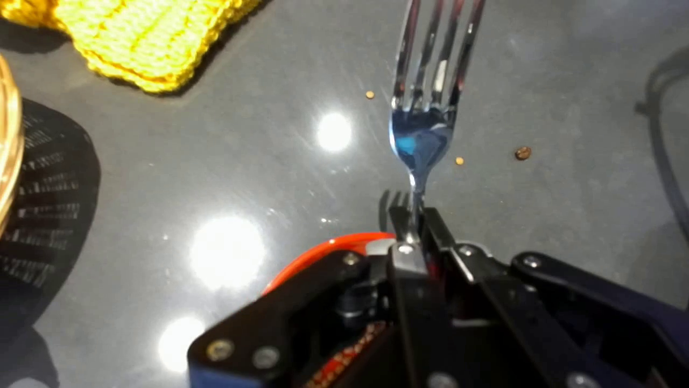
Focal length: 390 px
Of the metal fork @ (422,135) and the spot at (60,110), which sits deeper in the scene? spot at (60,110)
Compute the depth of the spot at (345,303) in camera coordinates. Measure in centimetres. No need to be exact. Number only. 12
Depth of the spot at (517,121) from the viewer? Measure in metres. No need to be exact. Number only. 0.30
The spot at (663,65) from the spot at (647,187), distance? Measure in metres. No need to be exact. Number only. 0.11
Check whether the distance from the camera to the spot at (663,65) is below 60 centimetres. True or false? true
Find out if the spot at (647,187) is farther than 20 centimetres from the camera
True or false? true
